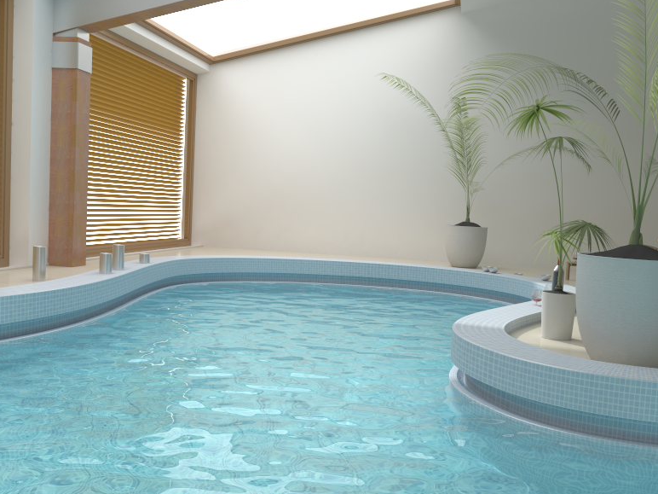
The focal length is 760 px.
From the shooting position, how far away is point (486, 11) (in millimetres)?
12474

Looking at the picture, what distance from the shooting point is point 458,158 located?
12.7 metres

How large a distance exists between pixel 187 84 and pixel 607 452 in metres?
11.3

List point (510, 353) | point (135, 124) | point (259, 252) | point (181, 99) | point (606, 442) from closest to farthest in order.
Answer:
1. point (606, 442)
2. point (510, 353)
3. point (135, 124)
4. point (259, 252)
5. point (181, 99)

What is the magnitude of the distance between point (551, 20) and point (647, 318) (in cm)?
937

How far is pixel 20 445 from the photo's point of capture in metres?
3.31

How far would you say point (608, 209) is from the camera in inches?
482

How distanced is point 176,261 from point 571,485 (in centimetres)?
705

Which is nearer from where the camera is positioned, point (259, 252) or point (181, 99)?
point (259, 252)

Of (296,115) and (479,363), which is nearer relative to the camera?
(479,363)

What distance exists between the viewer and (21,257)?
8.33m

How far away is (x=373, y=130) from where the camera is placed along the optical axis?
12.9 meters

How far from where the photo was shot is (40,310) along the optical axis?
5.86m

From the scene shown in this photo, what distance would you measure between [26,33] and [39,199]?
1745 millimetres

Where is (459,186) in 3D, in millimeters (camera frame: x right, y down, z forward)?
(2206, -1019, 12675)

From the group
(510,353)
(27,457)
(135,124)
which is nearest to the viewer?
(27,457)

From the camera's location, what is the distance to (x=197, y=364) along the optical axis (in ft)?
16.6

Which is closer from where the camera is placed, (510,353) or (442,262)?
(510,353)

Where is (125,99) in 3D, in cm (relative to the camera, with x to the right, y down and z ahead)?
(-298, -216, 1132)

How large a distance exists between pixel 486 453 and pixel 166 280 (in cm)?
663

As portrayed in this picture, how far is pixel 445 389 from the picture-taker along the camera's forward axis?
184 inches

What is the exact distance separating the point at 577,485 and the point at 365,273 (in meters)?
7.59

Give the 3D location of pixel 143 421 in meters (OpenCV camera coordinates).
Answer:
(-0.91, 0.86, 3.73)
